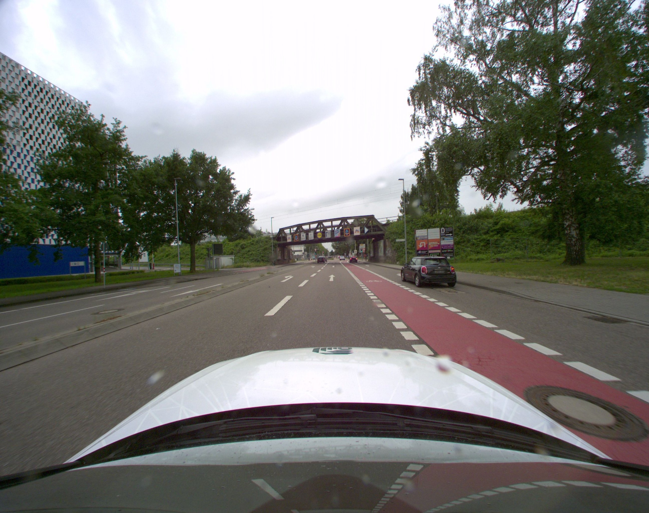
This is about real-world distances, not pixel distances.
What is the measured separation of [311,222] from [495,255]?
3473cm

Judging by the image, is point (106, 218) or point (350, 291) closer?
point (350, 291)

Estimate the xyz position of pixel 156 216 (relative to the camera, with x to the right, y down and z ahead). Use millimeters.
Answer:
(-18671, -4111, 26296)

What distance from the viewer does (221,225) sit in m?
32.1

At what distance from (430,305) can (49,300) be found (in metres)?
18.0

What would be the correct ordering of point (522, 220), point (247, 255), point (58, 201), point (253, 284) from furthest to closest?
point (247, 255) > point (522, 220) > point (58, 201) > point (253, 284)

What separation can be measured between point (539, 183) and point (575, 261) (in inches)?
190

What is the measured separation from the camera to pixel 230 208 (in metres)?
32.5

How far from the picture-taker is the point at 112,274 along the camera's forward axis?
3038 centimetres

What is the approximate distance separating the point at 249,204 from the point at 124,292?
20139 millimetres

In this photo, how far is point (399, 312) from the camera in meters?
6.37

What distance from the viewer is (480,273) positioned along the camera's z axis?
48.5 feet

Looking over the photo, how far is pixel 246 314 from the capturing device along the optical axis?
6.59 meters

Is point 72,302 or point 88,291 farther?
point 88,291

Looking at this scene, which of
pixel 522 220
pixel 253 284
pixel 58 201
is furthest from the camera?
pixel 522 220

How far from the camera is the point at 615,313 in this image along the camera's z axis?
18.6 ft

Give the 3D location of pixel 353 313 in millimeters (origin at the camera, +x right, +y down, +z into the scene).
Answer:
(633, 1513, 6371)

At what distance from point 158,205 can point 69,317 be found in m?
27.8

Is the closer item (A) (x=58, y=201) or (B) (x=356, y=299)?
(B) (x=356, y=299)

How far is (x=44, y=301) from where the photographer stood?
1175 cm

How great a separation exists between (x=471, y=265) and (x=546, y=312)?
15.3m

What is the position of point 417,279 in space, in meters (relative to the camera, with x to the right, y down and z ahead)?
(4.02, 1.12, 11.10)

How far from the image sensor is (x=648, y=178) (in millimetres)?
11223
